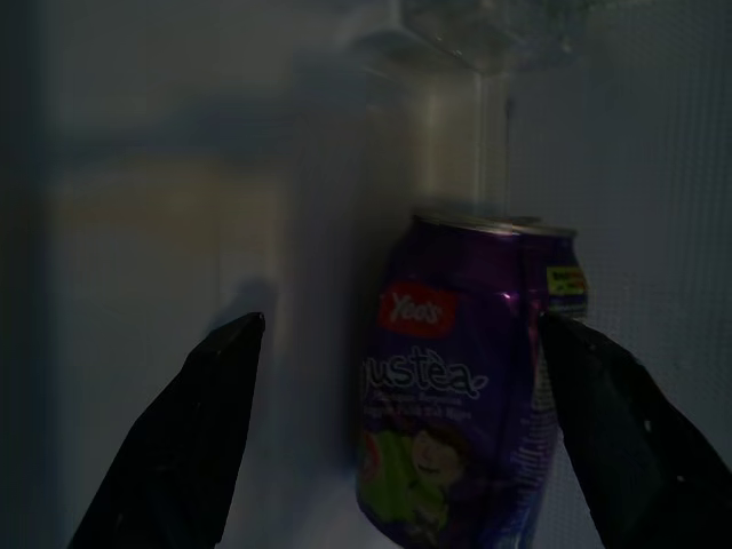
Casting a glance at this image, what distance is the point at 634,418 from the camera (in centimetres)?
7.3

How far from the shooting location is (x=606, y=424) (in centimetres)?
8.0

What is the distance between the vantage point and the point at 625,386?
0.077 m

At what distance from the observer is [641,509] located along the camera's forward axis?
0.229ft

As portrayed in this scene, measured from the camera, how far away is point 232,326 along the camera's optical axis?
91 millimetres

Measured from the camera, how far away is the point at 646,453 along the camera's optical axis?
0.070m

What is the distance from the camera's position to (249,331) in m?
0.097

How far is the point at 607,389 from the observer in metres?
0.079

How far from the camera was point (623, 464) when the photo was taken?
7.4 centimetres

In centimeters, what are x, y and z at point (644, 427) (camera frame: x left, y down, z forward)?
(-4.3, 2.4, 7.1)

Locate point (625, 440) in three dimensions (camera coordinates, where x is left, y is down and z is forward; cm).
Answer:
(-4.2, 2.7, 7.5)

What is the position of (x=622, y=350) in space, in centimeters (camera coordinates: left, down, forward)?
(-4.8, 1.4, 8.5)
